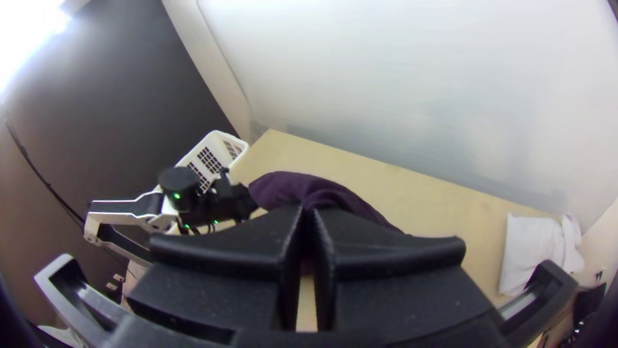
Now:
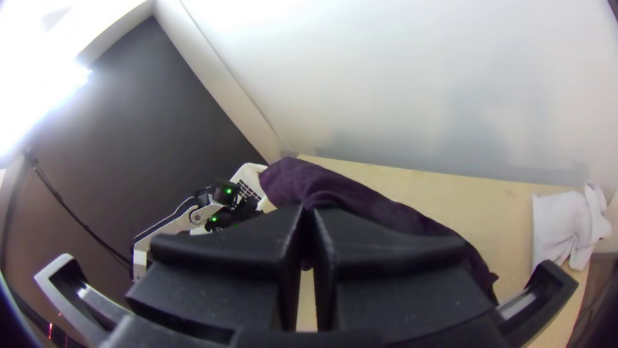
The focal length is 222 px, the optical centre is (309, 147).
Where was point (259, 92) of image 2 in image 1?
[238, 59]
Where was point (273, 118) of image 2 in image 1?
[249, 87]
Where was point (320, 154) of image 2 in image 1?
[292, 131]
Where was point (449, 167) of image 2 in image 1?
[424, 168]
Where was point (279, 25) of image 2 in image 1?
out of view
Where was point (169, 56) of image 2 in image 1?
[154, 11]
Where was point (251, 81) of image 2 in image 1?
[232, 46]
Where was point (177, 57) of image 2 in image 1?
[163, 13]
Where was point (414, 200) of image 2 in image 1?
[384, 196]
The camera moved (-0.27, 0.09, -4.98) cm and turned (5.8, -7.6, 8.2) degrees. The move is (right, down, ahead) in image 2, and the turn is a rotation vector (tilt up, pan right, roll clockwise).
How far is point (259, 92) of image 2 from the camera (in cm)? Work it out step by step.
Match in image 1: (238, 59)
Lens distortion: too large to triangulate
Depth by eye ≈ 115.7 cm
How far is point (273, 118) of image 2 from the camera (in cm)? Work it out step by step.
Match in image 1: (249, 87)
Lens distortion: small
Without the rotation = (249, 87) rotated by (-5.8, 7.6, -8.2) degrees = (275, 118)
Disparity in x = 275 - 273 = 2 px, too small to triangulate
Depth by eye ≈ 127.2 cm
